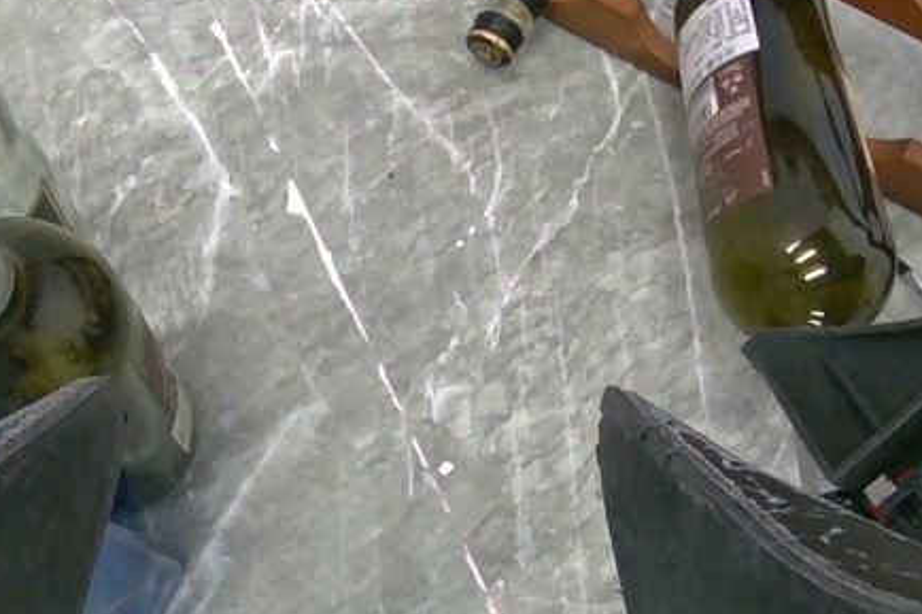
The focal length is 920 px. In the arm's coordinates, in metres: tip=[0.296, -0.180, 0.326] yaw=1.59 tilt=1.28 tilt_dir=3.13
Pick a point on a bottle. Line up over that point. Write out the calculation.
Bottle: at (791, 196)
Where the gripper would land: (321, 583)
Error right in the picture ~ 0.183 m
Error up in the picture ~ 0.143 m
Picture right, in the arm's axes = (cos(yaw), sin(yaw)) = (cos(1.59), sin(1.59)) = (-0.019, 1.000)
Picture up, in the arm's axes = (-sin(yaw), cos(yaw)) = (-1.000, -0.019)
Move = error right * picture right + error up * picture up = 0.183 * (-0.019, 1.000) + 0.143 * (-1.000, -0.019) = (-0.146, 0.180) m
New position = tip + move = (0.296, -0.180) + (-0.146, 0.180) = (0.150, 0.000) m
Length of the move = sqrt((-0.146)**2 + 0.180**2) = 0.232 m
Lined up before moving (within 0.02 m)? 0.232 >= 0.02, so no
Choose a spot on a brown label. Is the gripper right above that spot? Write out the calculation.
Brown label: at (733, 175)
Where the gripper would land: (321, 583)
Error right in the picture ~ 0.168 m
Error up in the picture ~ 0.160 m
Picture right, in the arm's axes = (cos(yaw), sin(yaw)) = (cos(1.59), sin(1.59)) = (-0.019, 1.000)
Picture up, in the arm's axes = (-sin(yaw), cos(yaw)) = (-1.000, -0.019)
Move = error right * picture right + error up * picture up = 0.168 * (-0.019, 1.000) + 0.160 * (-1.000, -0.019) = (-0.163, 0.165) m
New position = tip + move = (0.296, -0.180) + (-0.163, 0.165) = (0.133, -0.015) m
Length of the move = sqrt((-0.163)**2 + 0.165**2) = 0.232 m
Lined up (within 0.02 m)? 0.232 >= 0.02, so no
